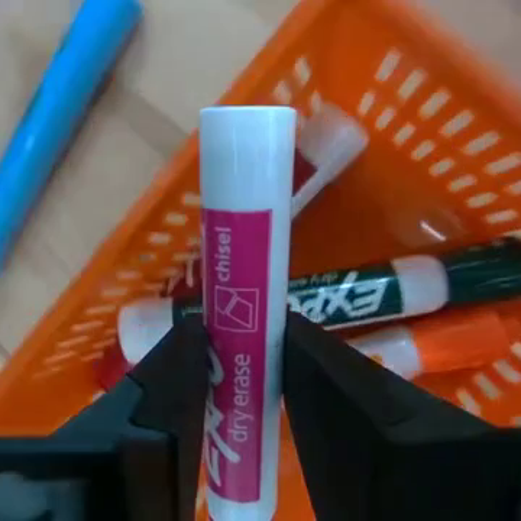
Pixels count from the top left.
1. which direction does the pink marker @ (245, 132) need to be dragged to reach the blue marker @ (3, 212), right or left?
left
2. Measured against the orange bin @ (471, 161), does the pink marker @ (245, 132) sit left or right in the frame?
left
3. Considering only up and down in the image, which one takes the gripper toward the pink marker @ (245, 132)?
up
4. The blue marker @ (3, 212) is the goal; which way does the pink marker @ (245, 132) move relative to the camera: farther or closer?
farther
